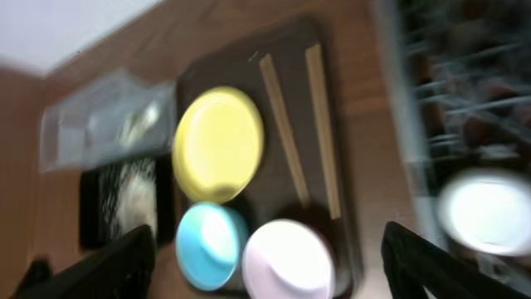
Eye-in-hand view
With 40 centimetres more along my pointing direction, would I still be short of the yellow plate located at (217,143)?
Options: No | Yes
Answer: No
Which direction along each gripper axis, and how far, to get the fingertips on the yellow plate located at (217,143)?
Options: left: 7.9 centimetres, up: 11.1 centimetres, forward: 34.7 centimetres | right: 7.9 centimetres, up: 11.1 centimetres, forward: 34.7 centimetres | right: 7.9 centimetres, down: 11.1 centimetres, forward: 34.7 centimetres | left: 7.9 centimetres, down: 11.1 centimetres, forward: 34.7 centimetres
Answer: left: 7.9 centimetres, down: 11.1 centimetres, forward: 34.7 centimetres
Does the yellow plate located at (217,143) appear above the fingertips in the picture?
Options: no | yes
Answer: yes
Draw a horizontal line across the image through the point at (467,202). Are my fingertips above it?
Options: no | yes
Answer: no
